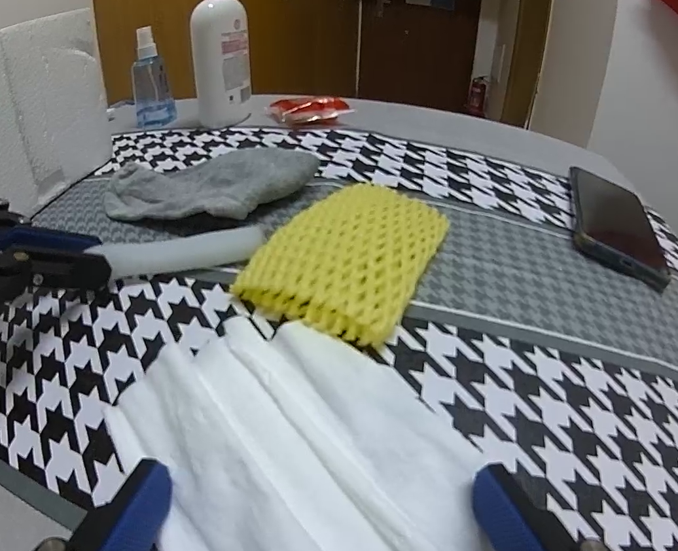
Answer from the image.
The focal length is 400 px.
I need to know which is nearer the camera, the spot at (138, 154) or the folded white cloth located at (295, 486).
folded white cloth located at (295, 486)
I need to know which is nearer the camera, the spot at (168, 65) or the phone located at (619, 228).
phone located at (619, 228)
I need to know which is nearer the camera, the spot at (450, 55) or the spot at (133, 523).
spot at (133, 523)
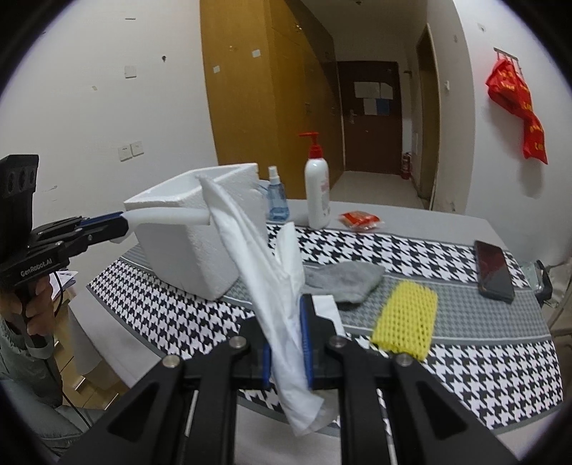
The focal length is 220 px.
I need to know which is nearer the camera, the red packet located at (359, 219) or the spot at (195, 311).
spot at (195, 311)
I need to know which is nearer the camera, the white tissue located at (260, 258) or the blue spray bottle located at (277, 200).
white tissue
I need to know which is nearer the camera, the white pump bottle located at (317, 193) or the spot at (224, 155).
white pump bottle located at (317, 193)
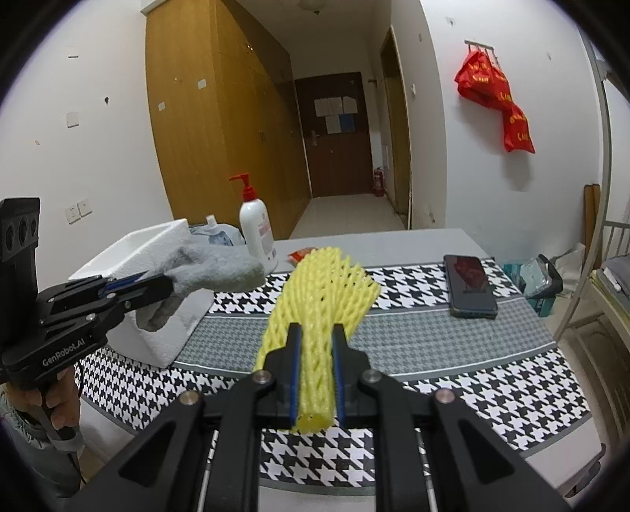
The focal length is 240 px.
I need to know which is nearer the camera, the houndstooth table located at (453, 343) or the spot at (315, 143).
houndstooth table located at (453, 343)
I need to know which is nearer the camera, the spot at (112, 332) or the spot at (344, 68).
spot at (112, 332)
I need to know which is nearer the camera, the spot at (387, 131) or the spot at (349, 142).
spot at (387, 131)
